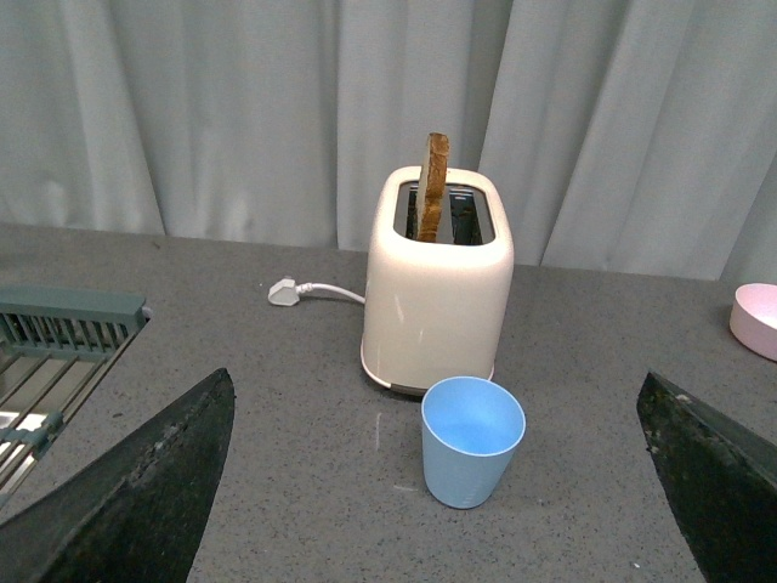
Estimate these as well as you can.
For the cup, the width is 7.2 centimeters.
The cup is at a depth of 41.1 centimeters.
